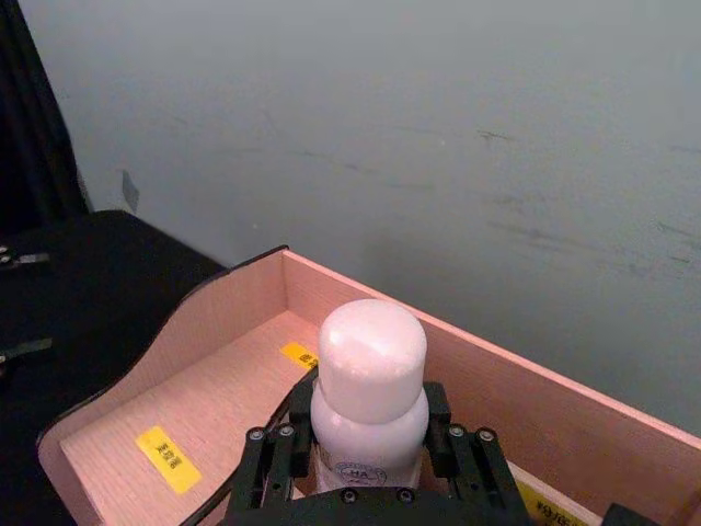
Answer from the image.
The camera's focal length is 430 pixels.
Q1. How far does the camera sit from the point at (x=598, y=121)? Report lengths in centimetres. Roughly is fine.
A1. about 24 centimetres

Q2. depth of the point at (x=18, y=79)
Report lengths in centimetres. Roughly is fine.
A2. about 74 centimetres

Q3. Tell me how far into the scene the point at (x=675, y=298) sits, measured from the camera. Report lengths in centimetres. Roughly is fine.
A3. about 24 centimetres

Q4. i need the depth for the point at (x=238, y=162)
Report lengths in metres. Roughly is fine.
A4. about 0.48 metres

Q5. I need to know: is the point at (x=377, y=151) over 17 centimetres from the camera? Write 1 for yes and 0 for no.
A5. 1

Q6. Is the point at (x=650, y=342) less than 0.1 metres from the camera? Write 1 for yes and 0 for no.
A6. 0

